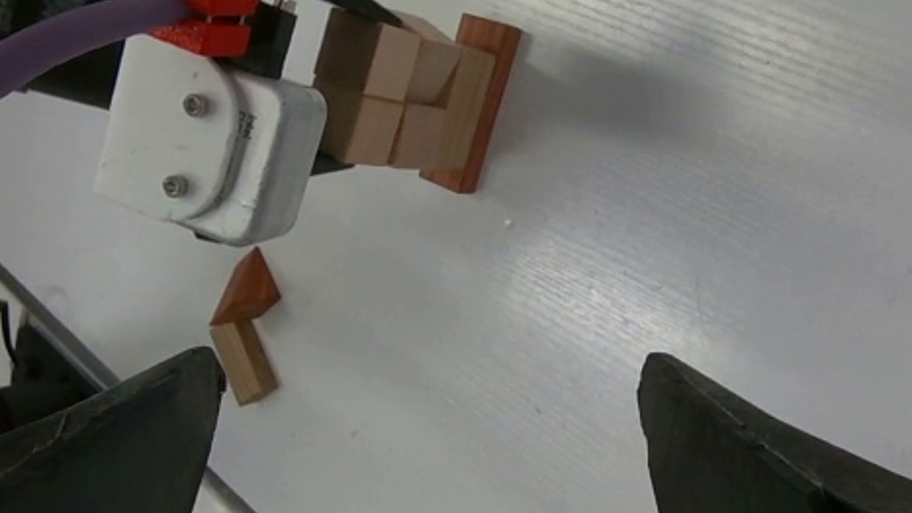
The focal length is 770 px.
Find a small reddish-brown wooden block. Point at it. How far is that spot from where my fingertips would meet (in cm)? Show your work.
Where the fingertips would meet: at (427, 368), depth ≈ 14.9 cm
Small reddish-brown wooden block: at (249, 296), depth ≈ 50.3 cm
Forward = object depth - fingertip depth = 50.3 - 14.9 = 35.4 cm
Right of the fingertips ≈ -12.9 cm
Down from the fingertips ≈ -0.3 cm
Straight-line distance = sqrt(forward^2 + right^2 + down^2) = sqrt(35.4^2 + (-12.9)^2 + (-0.3)^2) = 37.7 cm
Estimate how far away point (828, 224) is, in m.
0.317
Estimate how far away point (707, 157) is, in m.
0.344
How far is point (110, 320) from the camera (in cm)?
64.9
